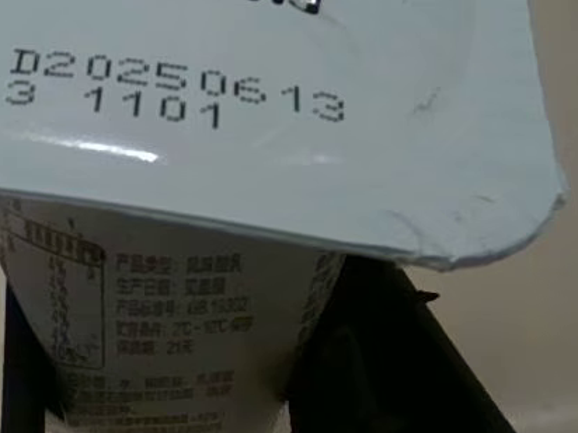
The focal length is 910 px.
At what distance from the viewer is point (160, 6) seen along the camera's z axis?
0.242 feet

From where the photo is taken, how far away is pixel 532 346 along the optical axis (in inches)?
7.52

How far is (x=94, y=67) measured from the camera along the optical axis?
0.227 feet

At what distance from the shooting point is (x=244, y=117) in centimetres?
7.0
